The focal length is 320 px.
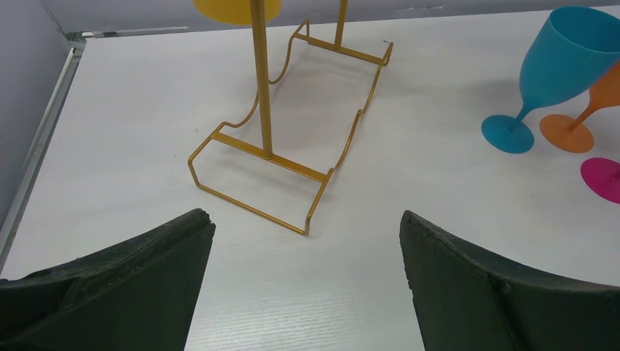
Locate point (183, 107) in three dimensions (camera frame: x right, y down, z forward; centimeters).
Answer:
(-19.5, -10.6, 47.0)

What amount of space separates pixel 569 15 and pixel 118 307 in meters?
0.481

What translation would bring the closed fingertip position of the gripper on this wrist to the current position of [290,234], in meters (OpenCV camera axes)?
(-0.023, 0.047, 0.217)

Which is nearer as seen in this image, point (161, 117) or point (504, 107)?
point (161, 117)

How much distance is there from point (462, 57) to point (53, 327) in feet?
2.105

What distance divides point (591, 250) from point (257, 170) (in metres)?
0.413

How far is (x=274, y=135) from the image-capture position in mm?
446

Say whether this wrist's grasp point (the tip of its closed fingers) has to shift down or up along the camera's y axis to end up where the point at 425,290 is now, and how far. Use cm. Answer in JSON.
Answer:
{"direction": "down", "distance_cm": 2.3}

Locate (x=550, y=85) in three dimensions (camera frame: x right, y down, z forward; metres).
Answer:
(0.266, -0.105, 0.352)

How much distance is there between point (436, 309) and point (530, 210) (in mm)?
374

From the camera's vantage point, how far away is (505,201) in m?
0.401

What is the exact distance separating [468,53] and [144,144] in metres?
0.558

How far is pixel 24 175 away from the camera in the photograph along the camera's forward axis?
0.415 meters

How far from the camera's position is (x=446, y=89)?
1.684ft

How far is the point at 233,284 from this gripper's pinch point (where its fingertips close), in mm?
221

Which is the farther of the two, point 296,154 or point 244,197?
point 296,154

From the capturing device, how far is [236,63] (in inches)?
20.87

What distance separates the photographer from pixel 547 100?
0.372 meters

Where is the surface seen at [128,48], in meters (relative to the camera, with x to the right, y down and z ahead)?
(-0.321, -0.226, 0.543)

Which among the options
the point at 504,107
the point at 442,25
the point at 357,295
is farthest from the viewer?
the point at 442,25

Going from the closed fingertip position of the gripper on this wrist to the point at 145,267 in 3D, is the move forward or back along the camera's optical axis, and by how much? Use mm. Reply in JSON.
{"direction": "back", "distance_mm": 57}

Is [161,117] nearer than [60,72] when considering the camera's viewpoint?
Yes

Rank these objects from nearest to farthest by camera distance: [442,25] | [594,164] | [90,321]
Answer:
[90,321] < [594,164] < [442,25]

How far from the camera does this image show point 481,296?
7.4cm

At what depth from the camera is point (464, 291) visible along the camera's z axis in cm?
8.2

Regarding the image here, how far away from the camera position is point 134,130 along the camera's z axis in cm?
44.3

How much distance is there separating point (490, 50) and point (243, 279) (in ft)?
1.897
